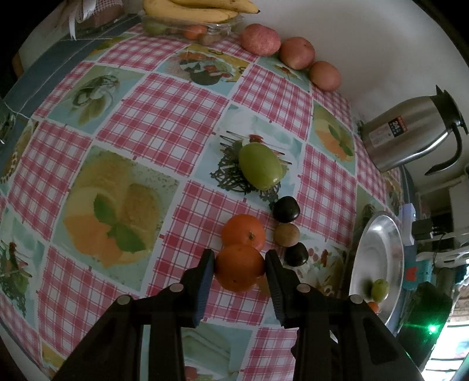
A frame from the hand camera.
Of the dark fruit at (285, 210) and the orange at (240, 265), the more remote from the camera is the dark fruit.
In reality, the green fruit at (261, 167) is 38 mm wide.
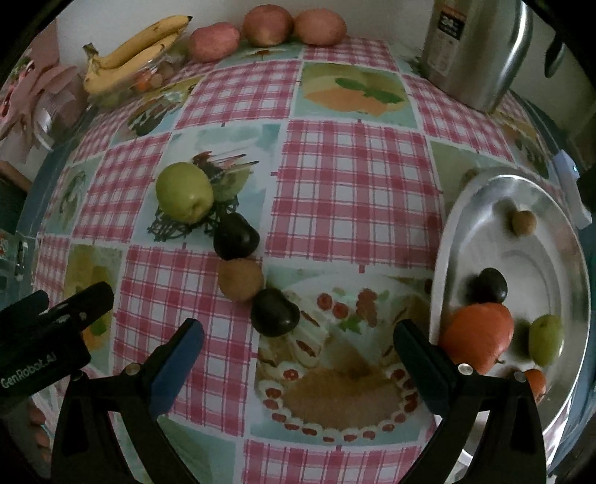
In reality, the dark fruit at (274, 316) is 26 mm wide.
